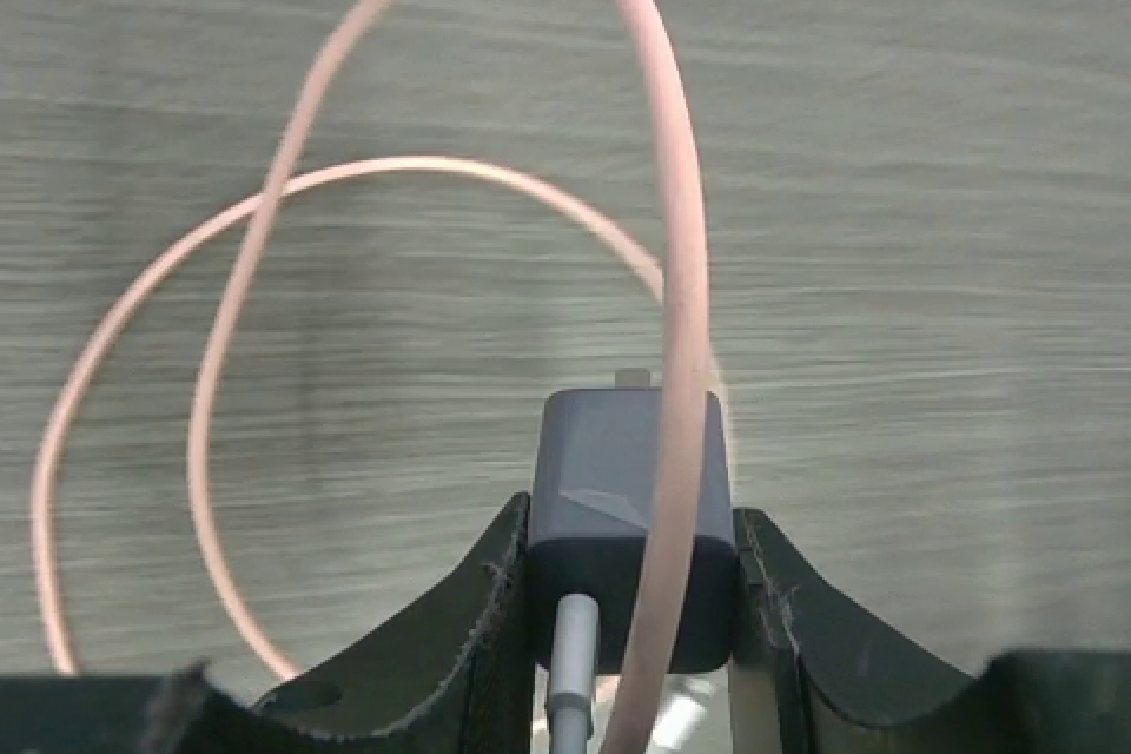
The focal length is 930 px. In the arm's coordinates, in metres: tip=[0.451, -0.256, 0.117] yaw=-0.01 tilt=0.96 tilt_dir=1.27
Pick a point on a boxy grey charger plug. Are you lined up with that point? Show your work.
Boxy grey charger plug: pixel (632, 507)
Going straight down, the gripper lands at: (643, 528)
Error right in the picture ≈ -0.011 m
Error up in the picture ≈ 0.005 m
Picture right, in the arm's axes = (cos(yaw), sin(yaw)) = (cos(-0.01), sin(-0.01)) = (1.000, -0.010)
Picture up, in the arm's axes = (-sin(yaw), cos(yaw)) = (0.010, 1.000)
Move = error right × picture right + error up × picture up = -0.011 × (1.000, -0.010) + 0.005 × (0.010, 1.000) = (-0.011, 0.005) m
Target = tip + move = (0.451, -0.256) + (-0.011, 0.005) = (0.440, -0.251) m
Distance to move = √((-0.011)² + 0.005²) = 0.012 m
Lined up (within 0.02 m)? 0.012 < 0.02, so yes
